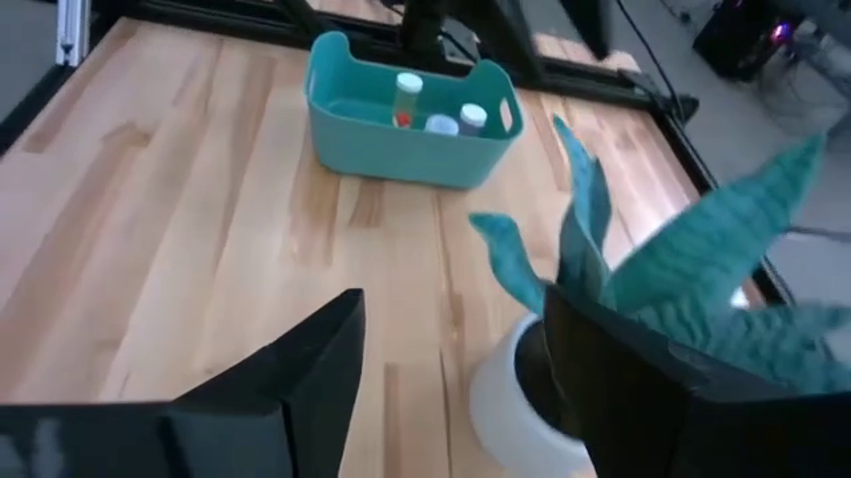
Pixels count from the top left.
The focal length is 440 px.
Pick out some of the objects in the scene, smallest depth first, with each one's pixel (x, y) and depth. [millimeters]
green snake plant: [680, 284], 224 mm
white plant pot: [504, 422], 267 mm
small bottle: [442, 124], 413 mm
small bottle: [474, 117], 432 mm
small bottle: [408, 85], 442 mm
teal plastic bin: [350, 100], 491 mm

